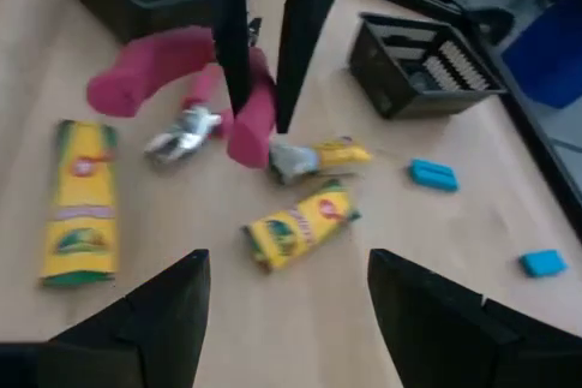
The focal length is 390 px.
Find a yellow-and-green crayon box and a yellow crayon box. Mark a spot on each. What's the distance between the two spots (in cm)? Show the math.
Yellow-and-green crayon box: at (83, 239), depth ≈ 20.0 cm
Yellow crayon box: at (288, 232), depth ≈ 25.1 cm
Offset across the image ≈ 11.0 cm
Depth offset = 25.1 − 20.0 = 5.1 cm
Distance = √(offset across the image² + depth offset²) = √(11.0² + 5.1²) = 12.1 cm
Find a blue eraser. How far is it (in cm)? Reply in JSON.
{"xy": [432, 175], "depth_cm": 36.4}
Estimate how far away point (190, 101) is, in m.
0.293
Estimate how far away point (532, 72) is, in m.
2.838
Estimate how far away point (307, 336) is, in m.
0.242
